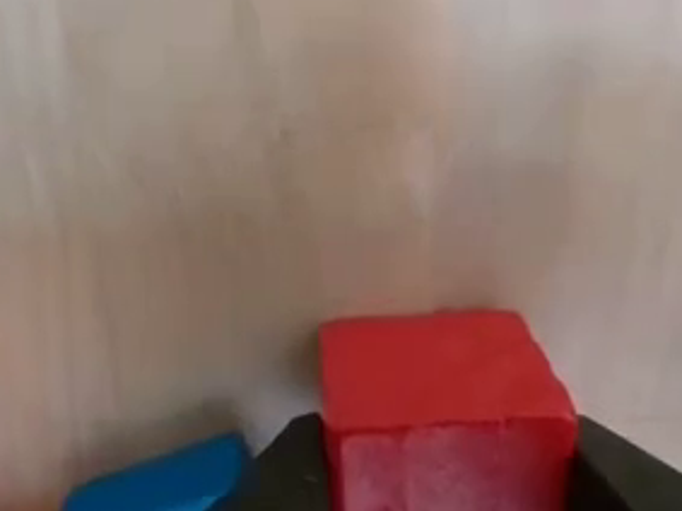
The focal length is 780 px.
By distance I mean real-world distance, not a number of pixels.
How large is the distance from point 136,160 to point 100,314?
23 millimetres

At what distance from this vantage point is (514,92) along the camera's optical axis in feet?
0.346

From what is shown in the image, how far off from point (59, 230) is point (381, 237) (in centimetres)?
4.3

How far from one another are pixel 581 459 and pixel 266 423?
0.049 metres

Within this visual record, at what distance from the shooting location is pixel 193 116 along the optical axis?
10.3 centimetres

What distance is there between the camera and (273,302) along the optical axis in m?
0.112

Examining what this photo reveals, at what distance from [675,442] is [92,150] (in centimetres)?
10.1

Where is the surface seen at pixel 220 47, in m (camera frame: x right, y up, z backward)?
(-0.015, 0.026, -0.100)

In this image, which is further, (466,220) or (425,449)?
(466,220)

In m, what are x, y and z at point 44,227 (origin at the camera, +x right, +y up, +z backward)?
(-0.039, 0.004, -0.106)

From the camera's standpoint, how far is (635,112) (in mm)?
108

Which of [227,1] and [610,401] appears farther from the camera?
[610,401]

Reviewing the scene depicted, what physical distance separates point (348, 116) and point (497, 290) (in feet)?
0.110

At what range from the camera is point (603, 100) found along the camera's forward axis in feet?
0.351

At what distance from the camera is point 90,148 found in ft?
0.338

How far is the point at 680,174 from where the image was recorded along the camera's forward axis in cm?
11.1

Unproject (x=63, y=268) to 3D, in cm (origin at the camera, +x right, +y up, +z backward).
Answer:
(-3.8, -0.2, -10.8)

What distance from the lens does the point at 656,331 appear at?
119 mm

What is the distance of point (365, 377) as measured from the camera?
0.098m
